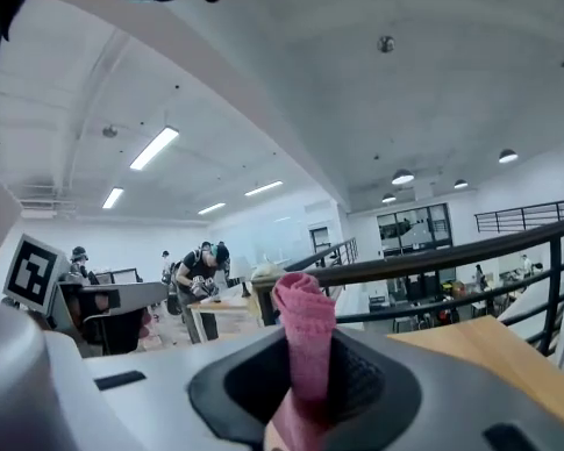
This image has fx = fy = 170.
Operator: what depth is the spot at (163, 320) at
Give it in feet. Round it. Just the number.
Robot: 11
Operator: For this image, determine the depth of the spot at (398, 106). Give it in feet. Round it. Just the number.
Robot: 8
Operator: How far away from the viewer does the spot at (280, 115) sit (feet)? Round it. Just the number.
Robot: 4
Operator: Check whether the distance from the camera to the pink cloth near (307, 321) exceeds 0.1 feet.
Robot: yes
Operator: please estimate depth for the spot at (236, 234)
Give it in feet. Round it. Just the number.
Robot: 20
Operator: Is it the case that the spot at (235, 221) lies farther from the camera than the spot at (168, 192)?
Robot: yes
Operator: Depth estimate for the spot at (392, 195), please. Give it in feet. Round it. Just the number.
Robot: 18
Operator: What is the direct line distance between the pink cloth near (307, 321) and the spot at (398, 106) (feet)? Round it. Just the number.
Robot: 13
